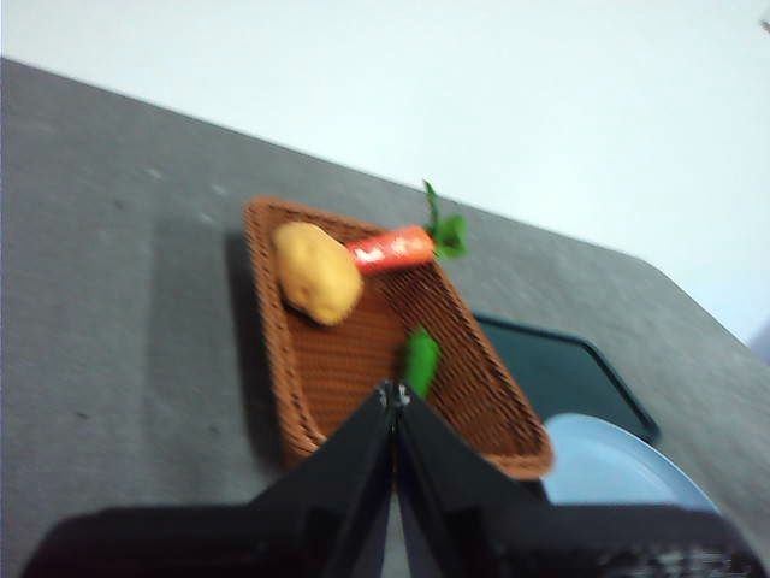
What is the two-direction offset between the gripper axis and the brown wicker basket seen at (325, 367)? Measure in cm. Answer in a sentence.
In gripper coordinates, pointing the fingers straight at the brown wicker basket seen at (325, 367) calls for a shift of 5.3 centimeters to the left and 13.0 centimeters down.
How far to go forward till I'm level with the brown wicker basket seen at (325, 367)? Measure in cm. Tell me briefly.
Still 26.2 centimeters.
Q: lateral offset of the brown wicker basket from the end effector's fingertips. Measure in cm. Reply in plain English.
5.3 centimeters to the left to line up with the brown wicker basket.
